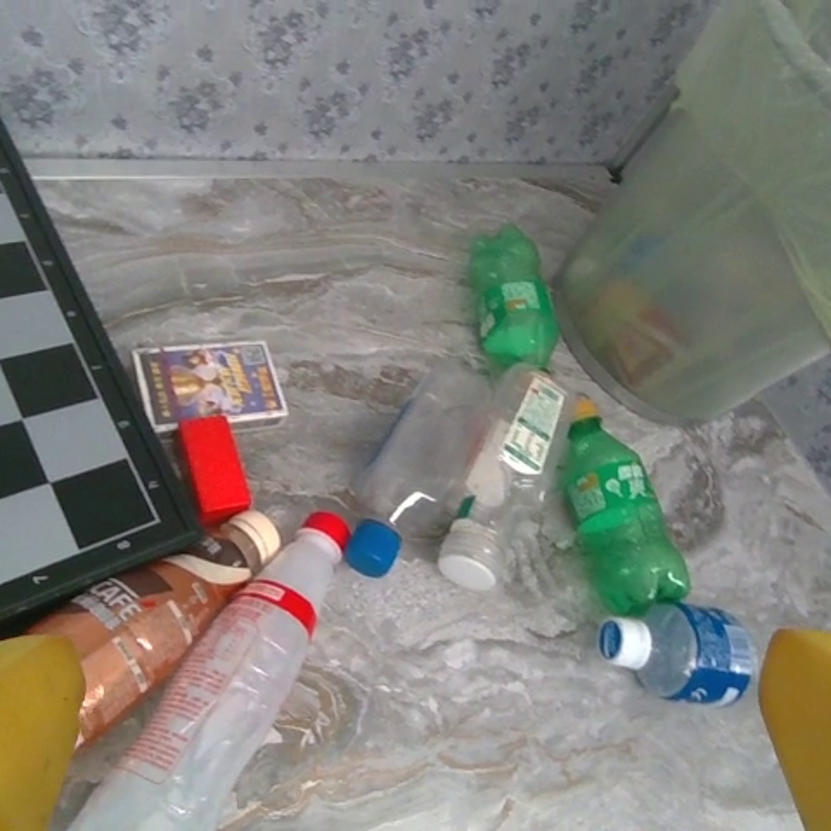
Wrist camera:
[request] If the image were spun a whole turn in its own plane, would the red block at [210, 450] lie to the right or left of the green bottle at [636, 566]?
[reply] left
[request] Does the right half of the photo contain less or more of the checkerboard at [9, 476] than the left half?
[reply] less
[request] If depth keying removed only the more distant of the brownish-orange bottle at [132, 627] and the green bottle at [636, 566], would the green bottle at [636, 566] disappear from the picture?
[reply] yes
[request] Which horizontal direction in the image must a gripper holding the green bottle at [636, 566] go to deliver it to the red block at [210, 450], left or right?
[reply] left
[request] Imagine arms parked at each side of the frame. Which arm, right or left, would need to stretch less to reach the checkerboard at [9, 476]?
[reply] left
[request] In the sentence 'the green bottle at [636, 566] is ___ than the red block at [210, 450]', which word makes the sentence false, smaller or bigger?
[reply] smaller
